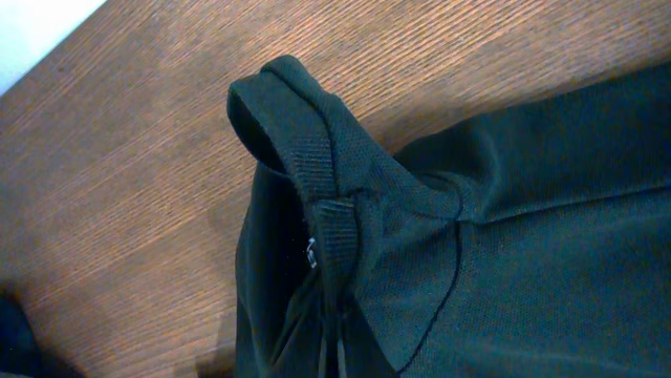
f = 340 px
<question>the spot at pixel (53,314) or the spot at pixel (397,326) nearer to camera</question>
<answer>the spot at pixel (397,326)</answer>
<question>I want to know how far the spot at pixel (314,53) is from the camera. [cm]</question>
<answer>18.0 cm</answer>
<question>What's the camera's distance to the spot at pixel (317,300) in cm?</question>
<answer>8.6 cm</answer>
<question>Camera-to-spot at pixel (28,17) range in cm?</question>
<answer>20.3 cm</answer>
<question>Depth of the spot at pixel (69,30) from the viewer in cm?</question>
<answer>22.3 cm</answer>
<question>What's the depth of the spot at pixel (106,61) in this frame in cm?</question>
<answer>21.8 cm</answer>
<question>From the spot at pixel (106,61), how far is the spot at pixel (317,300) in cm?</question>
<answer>22.4 cm</answer>
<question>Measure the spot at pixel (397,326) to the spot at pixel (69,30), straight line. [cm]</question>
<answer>27.2 cm</answer>
